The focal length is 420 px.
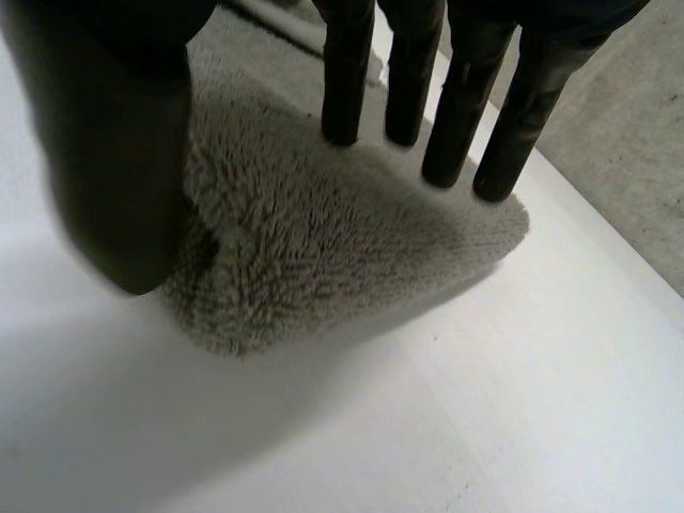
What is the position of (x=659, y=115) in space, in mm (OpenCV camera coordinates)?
(410, -175, 531)

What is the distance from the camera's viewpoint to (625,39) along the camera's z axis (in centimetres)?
54.5

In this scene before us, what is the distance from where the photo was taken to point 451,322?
1.145 feet

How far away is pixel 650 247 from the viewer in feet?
1.81

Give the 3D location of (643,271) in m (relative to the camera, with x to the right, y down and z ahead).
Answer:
(0.392, 0.024, 0.535)

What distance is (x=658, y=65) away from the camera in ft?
1.73

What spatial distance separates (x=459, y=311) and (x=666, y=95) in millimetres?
430

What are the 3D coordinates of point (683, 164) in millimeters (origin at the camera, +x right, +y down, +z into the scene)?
(431, -111, 521)

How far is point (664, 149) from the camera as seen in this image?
531mm

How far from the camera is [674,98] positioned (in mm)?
519

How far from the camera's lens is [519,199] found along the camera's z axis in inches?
20.08

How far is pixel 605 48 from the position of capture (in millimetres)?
561

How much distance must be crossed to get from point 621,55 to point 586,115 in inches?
3.22

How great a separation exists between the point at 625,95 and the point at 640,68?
0.111 feet

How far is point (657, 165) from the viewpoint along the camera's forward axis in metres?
0.54
